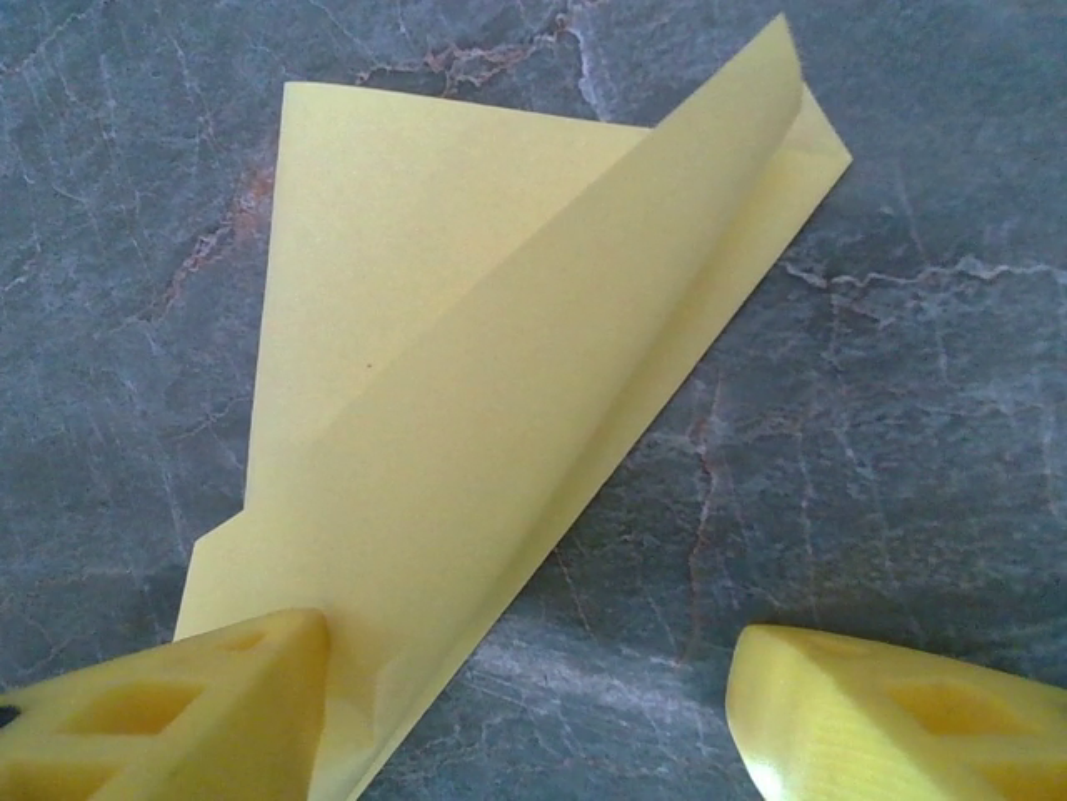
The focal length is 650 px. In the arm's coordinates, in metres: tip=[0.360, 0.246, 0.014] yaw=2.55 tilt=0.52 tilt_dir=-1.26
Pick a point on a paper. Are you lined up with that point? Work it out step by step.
Paper: pixel (500, 384)
Where the gripper would land: (563, 617)
Offset right in the image ≈ -0.007 m
Offset up in the image ≈ 0.036 m
Image right, in the arm's axes = (cos(yaw), sin(yaw)) = (cos(2.55), sin(2.55)) = (-0.830, 0.558)
Image up, in the arm's axes = (-sin(yaw), cos(yaw)) = (-0.558, -0.830)
Move = offset right * image right + offset up * image up = -0.007 * (-0.830, 0.558) + 0.036 * (-0.558, -0.830) = (-0.014, -0.034) m
Goal = tip + move = (0.360, 0.246) + (-0.014, -0.034) = (0.346, 0.212) m
Distance to move = sqrt((-0.014)^2 + (-0.034)^2) = 0.037 m
Lined up (within 0.02 m)? 0.037 >= 0.02, so no
